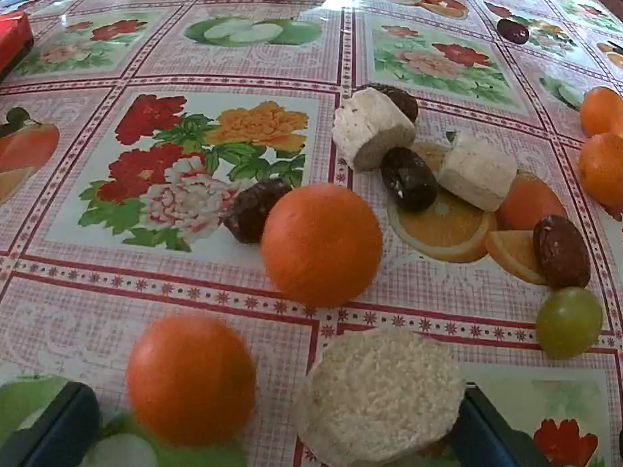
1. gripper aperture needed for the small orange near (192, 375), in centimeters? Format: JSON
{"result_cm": 3.2}
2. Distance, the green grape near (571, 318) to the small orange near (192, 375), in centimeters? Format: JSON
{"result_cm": 11.4}
